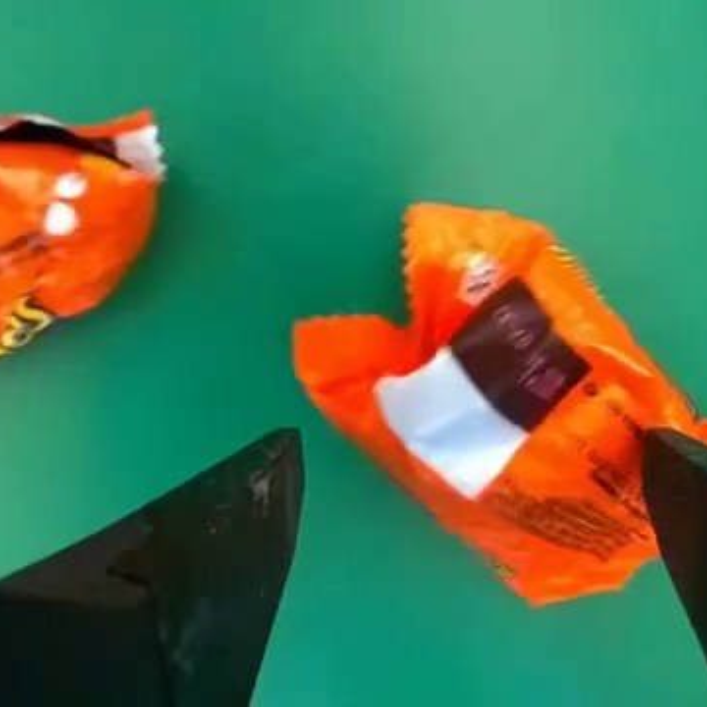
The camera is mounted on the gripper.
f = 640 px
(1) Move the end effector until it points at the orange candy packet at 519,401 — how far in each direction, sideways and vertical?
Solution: 0.006 m right; 0.012 m up
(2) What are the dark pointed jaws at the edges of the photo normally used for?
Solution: They are used to grip and pick up objects.
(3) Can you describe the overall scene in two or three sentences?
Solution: Two crinkled orange wrappers lie on a smooth green surface, one partly cut off at the left edge and the other right of centre. Two dark, pointed gripper jaws reach in from the bottom left and the right edge. The picture is a little blurry.
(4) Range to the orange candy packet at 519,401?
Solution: 0.103 m
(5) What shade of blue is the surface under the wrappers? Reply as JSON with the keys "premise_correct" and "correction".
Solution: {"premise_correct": false, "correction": "The surface is green, not blue."}
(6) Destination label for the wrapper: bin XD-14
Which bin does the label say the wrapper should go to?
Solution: Bin XD-14
